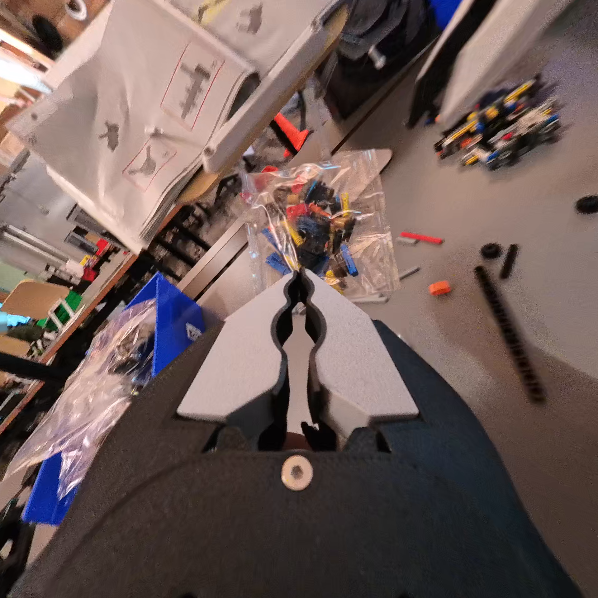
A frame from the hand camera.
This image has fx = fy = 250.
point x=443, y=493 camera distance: 0.046 meters
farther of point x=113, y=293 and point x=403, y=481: Point x=113, y=293
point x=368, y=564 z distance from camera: 0.039 meters
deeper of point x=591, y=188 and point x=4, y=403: Point x=4, y=403
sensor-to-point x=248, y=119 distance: 0.290 meters
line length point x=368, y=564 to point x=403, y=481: 0.014 meters
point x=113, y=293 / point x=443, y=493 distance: 2.131 meters
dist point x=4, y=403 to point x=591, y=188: 3.022 meters
